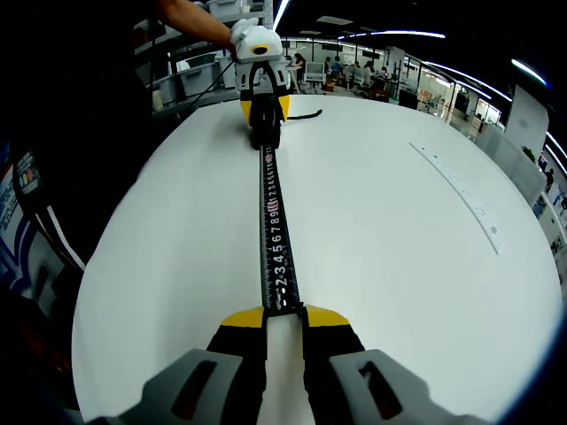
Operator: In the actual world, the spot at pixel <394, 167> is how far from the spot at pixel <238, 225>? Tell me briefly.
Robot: Looks like 24.2 centimetres.
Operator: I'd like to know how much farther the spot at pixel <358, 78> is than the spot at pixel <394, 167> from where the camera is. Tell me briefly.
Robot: Around 339.7 centimetres deeper.
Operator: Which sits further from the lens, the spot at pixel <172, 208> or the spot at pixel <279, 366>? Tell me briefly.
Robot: The spot at pixel <172, 208> sits farther back.
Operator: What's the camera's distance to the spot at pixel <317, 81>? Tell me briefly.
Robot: About 321.4 centimetres.
